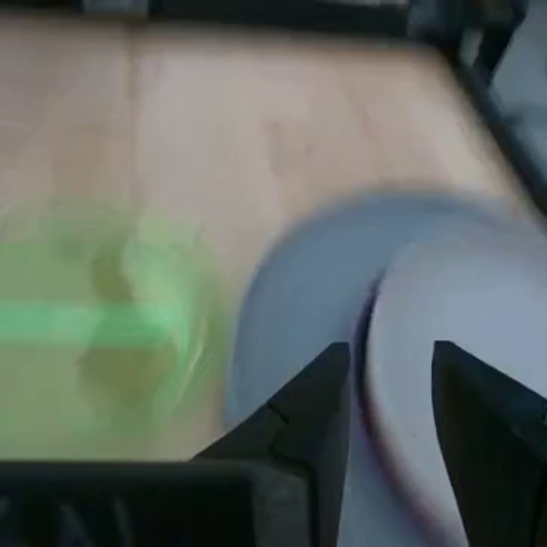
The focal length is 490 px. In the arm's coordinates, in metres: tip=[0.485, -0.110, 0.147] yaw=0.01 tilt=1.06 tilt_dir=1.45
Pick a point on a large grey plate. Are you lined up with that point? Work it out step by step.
Large grey plate: pixel (319, 271)
Going straight down, the gripper lands at: (288, 521)
Error right in the image ≈ 0.006 m
Error up in the image ≈ 0.134 m
Image right, in the arm's axes = (cos(yaw), sin(yaw)) = (cos(0.01), sin(0.01)) = (1.000, 0.010)
Image up, in the arm's axes = (-sin(yaw), cos(yaw)) = (-0.010, 1.000)
Move = error right × image right + error up × image up = 0.006 × (1.000, 0.010) + 0.134 × (-0.010, 1.000) = (0.005, 0.134) m
New position = tip + move = (0.485, -0.110) + (0.005, 0.134) = (0.490, 0.024) m
Length of the move = √(0.005² + 0.134²) = 0.134 m
Lined up (within 0.02 m)? 0.134 ≥ 0.02, so no
